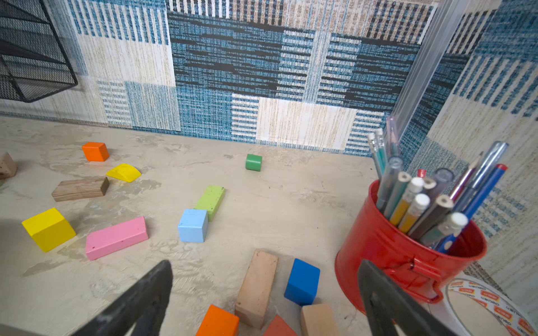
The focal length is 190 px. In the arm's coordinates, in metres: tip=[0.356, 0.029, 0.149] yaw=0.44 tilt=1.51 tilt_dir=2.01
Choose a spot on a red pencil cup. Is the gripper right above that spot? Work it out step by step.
Red pencil cup: pixel (408, 255)
Where the gripper would land: below the image
Gap right in the image ~ 0.119 m
Gap up in the image ~ 0.044 m
Image right, in the arm's axes = (cos(yaw), sin(yaw)) = (cos(0.44), sin(0.44)) = (0.905, 0.426)
Image up, in the arm's axes = (-sin(yaw), cos(yaw)) = (-0.426, 0.905)
Move = gap right * image right + gap up * image up = 0.119 * (0.905, 0.426) + 0.044 * (-0.426, 0.905) = (0.089, 0.091) m
Target = tip + move = (0.356, 0.029) + (0.089, 0.091) = (0.445, 0.120) m
Length of the move = sqrt(0.089**2 + 0.091**2) = 0.127 m
Lined up (within 0.02 m)? 0.127 >= 0.02, so no
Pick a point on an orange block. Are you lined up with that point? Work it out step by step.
Orange block: pixel (217, 321)
Where the gripper would land: below the image
Gap right in the image ~ -0.033 m
Gap up in the image ~ 0.023 m
Image right, in the arm's axes = (cos(yaw), sin(yaw)) = (cos(0.44), sin(0.44)) = (0.905, 0.426)
Image up, in the arm's axes = (-sin(yaw), cos(yaw)) = (-0.426, 0.905)
Move = gap right * image right + gap up * image up = -0.033 * (0.905, 0.426) + 0.023 * (-0.426, 0.905) = (-0.040, 0.007) m
Target = tip + move = (0.356, 0.029) + (-0.040, 0.007) = (0.316, 0.036) m
Length of the move = sqrt((-0.040)**2 + 0.007**2) = 0.041 m
Lined up (within 0.02 m)? 0.041 >= 0.02, so no
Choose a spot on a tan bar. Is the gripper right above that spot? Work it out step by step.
Tan bar: pixel (255, 286)
Where the gripper would land: below the image
Gap right in the image ~ -0.002 m
Gap up in the image ~ 0.053 m
Image right, in the arm's axes = (cos(yaw), sin(yaw)) = (cos(0.44), sin(0.44)) = (0.905, 0.426)
Image up, in the arm's axes = (-sin(yaw), cos(yaw)) = (-0.426, 0.905)
Move = gap right * image right + gap up * image up = -0.002 * (0.905, 0.426) + 0.053 * (-0.426, 0.905) = (-0.024, 0.047) m
Target = tip + move = (0.356, 0.029) + (-0.024, 0.047) = (0.332, 0.076) m
Length of the move = sqrt((-0.024)**2 + 0.047**2) = 0.053 m
Lined up (within 0.02 m)? 0.053 >= 0.02, so no
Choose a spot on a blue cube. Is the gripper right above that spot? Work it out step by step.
Blue cube: pixel (303, 280)
Where the gripper would land: below the image
Gap right in the image ~ 0.049 m
Gap up in the image ~ 0.061 m
Image right, in the arm's axes = (cos(yaw), sin(yaw)) = (cos(0.44), sin(0.44)) = (0.905, 0.426)
Image up, in the arm's axes = (-sin(yaw), cos(yaw)) = (-0.426, 0.905)
Move = gap right * image right + gap up * image up = 0.049 * (0.905, 0.426) + 0.061 * (-0.426, 0.905) = (0.018, 0.076) m
Target = tip + move = (0.356, 0.029) + (0.018, 0.076) = (0.374, 0.105) m
Length of the move = sqrt(0.018**2 + 0.076**2) = 0.078 m
Lined up (within 0.02 m)? 0.078 >= 0.02, so no
